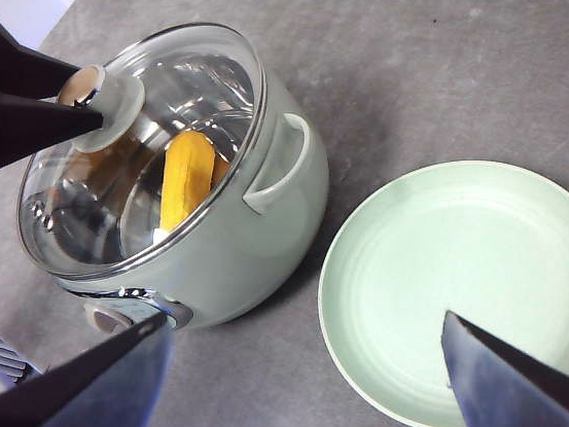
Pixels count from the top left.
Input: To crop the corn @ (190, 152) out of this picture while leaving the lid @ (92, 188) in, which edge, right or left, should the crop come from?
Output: right
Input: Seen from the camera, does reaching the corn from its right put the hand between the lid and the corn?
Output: no
